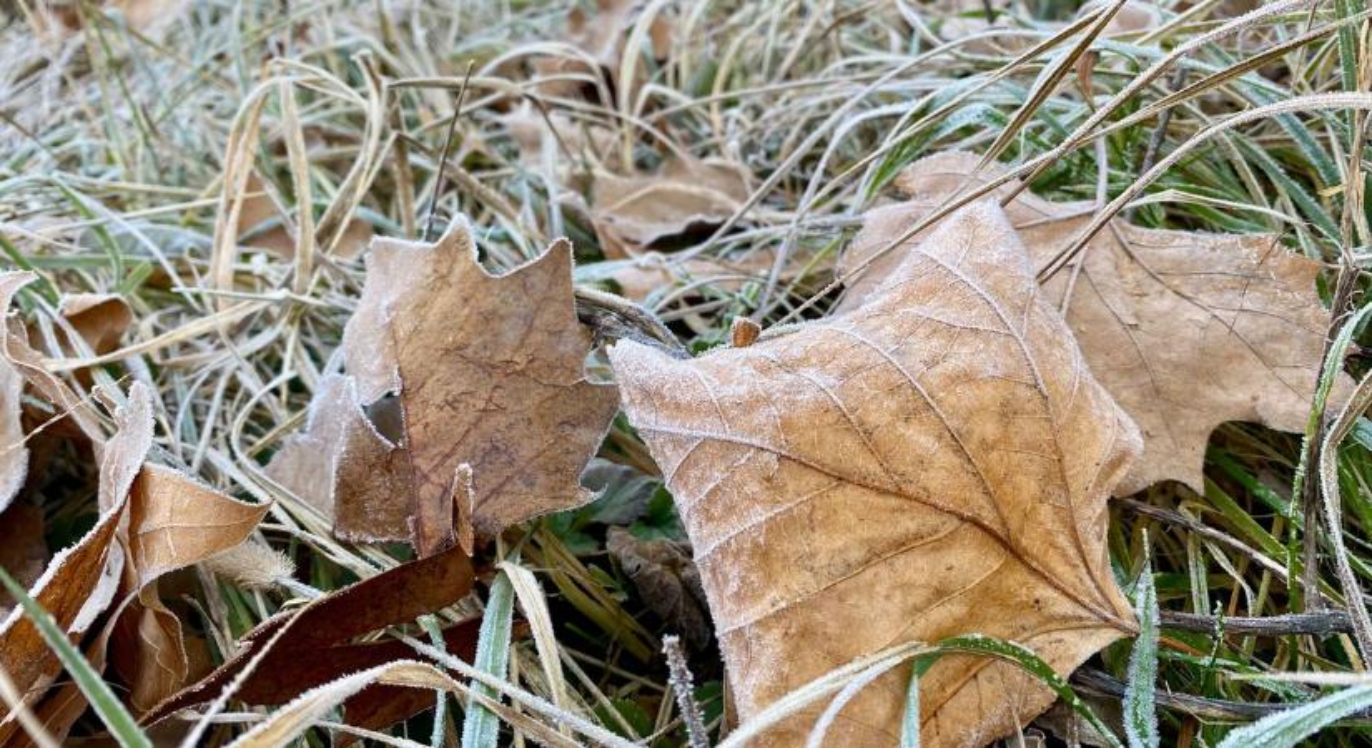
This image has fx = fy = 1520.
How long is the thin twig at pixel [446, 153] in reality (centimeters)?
5.5

